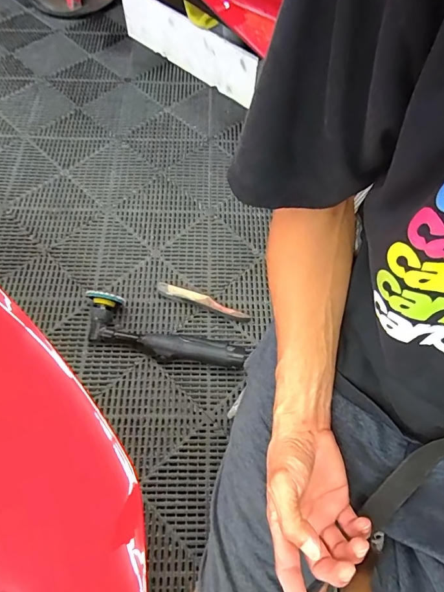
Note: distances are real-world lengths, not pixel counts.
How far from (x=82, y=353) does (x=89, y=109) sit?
2.765 feet

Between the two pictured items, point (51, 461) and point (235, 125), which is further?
point (235, 125)

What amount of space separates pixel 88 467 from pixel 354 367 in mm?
788

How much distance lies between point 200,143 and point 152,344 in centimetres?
68.8

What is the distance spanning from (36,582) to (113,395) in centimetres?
40.5

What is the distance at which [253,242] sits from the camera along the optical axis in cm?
103.0

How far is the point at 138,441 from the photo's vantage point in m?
0.764

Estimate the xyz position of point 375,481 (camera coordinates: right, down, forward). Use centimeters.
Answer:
(16.3, 19.9, 38.7)

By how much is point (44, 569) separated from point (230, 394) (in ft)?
1.752

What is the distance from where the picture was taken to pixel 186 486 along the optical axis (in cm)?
72.5

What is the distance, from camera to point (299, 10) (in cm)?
22.1

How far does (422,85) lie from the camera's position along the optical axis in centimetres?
19.3

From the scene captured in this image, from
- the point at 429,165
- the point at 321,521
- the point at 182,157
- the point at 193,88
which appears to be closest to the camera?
the point at 429,165

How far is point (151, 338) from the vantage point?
832mm

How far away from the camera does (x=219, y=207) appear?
1.079m

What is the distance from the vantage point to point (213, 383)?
830 millimetres

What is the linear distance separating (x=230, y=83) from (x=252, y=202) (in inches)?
43.77

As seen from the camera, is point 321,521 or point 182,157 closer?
point 321,521

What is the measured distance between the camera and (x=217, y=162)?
3.838 ft

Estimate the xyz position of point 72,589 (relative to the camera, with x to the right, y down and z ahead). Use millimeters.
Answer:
(-311, 615, 743)

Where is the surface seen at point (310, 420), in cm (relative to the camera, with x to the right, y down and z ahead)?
(8.7, 12.4, 36.3)

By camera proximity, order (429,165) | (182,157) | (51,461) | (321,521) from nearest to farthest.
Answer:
(429,165) < (321,521) < (51,461) < (182,157)

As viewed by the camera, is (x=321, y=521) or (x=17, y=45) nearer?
(x=321, y=521)
